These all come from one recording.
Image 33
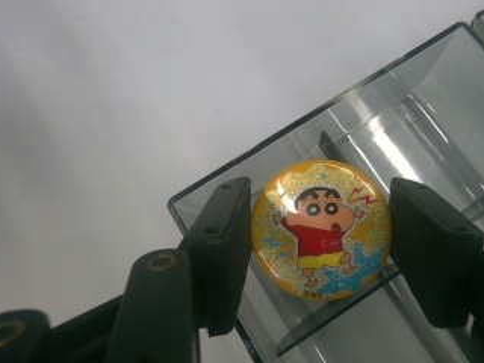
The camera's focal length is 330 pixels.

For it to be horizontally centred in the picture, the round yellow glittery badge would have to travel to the left.
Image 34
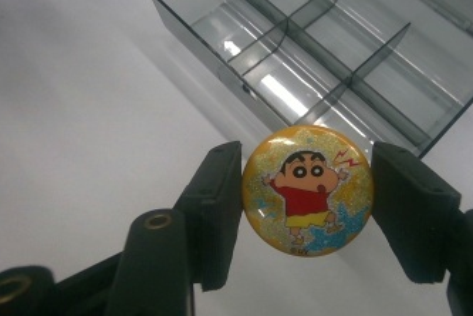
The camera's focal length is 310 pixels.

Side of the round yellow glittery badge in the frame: right.
